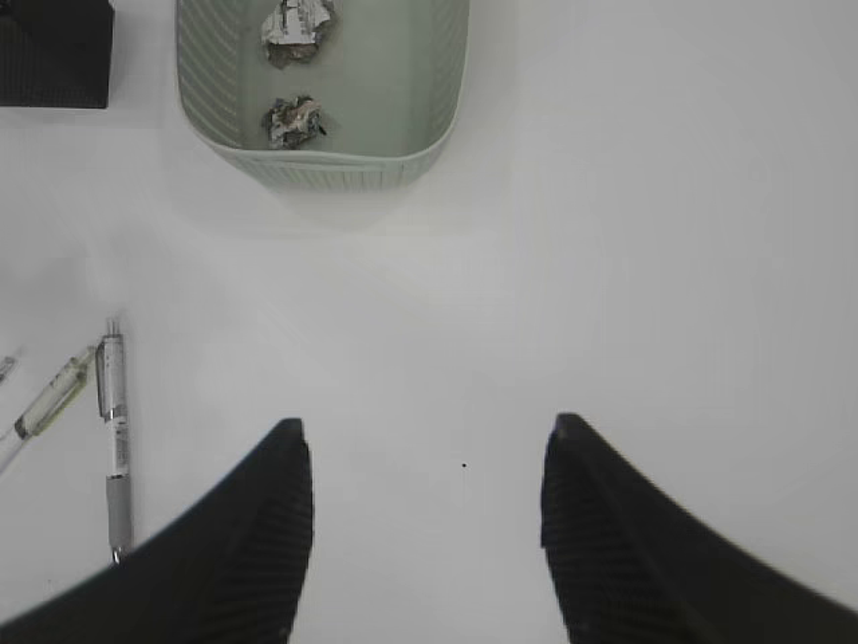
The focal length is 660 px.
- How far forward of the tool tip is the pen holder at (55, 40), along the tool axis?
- 30.5 centimetres in the pointing direction.
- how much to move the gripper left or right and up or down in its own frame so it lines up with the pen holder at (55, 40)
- It's 20.2 centimetres to the left and 5.0 centimetres up.
